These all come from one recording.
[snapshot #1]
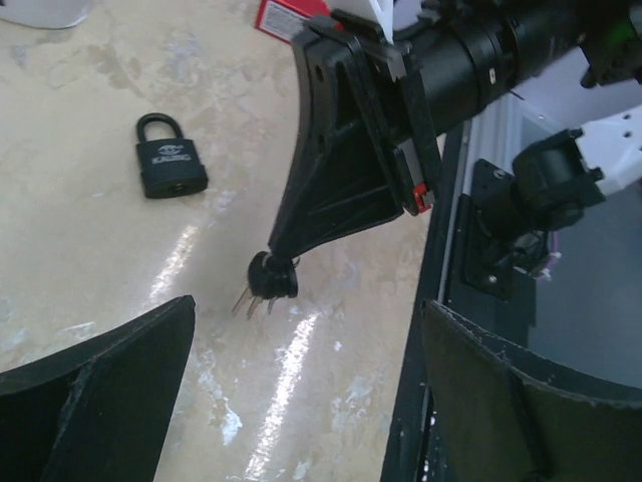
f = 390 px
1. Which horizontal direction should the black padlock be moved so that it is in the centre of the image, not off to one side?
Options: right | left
right
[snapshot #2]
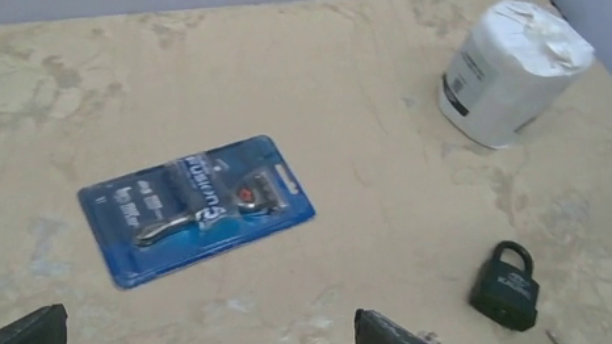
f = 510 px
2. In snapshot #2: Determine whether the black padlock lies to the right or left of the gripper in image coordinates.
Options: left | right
right
